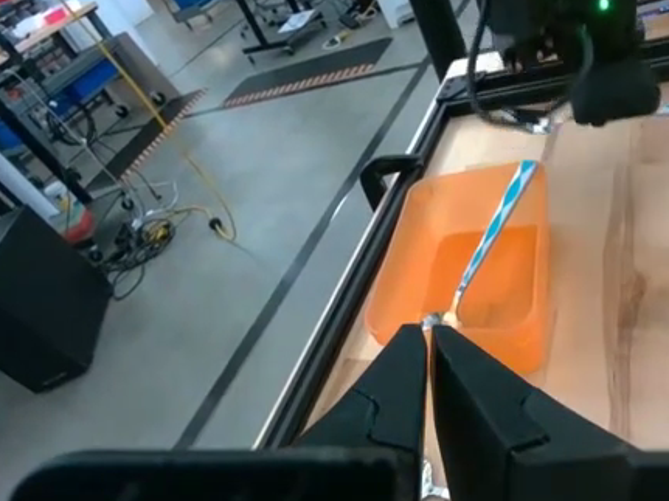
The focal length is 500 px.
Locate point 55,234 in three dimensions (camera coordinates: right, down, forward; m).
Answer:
(-1.322, -0.073, 2.516)

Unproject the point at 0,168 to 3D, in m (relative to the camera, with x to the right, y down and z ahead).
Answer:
(-2.046, -0.506, 3.288)

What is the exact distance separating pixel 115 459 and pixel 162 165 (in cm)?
400.3

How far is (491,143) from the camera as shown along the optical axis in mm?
595

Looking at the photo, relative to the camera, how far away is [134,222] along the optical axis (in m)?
3.109

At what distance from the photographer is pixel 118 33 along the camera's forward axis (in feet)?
15.742

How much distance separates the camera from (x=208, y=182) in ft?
10.480

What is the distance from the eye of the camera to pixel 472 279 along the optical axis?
448mm

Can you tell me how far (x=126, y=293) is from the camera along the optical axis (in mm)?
2625

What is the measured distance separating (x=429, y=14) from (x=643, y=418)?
5.835 feet

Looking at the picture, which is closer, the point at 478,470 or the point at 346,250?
the point at 478,470

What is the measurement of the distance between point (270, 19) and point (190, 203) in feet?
8.713

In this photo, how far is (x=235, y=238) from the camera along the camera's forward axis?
8.389ft

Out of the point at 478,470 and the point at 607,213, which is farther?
the point at 607,213

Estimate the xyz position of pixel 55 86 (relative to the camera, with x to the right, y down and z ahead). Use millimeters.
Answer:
(-1911, -1132, 3647)

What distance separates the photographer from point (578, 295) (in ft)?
1.258

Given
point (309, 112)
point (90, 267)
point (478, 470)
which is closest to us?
point (478, 470)

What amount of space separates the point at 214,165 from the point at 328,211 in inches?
51.86

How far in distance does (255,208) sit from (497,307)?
2363mm

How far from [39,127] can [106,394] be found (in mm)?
2103

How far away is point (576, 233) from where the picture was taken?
432mm

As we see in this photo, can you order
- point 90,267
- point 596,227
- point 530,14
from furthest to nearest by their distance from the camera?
1. point 90,267
2. point 596,227
3. point 530,14

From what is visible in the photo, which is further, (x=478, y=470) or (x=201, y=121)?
(x=201, y=121)
